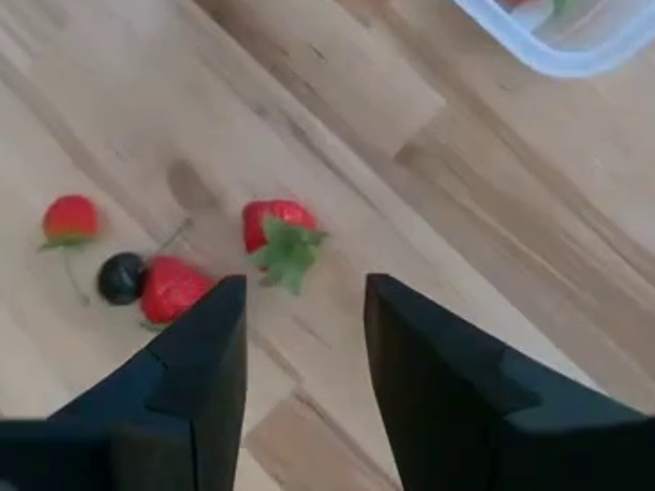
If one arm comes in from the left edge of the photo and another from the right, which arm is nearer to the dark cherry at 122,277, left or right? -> Left.
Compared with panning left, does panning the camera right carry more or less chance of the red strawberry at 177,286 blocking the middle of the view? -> Less.
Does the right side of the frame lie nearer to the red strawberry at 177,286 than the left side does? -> No.
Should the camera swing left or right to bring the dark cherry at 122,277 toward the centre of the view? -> Left.
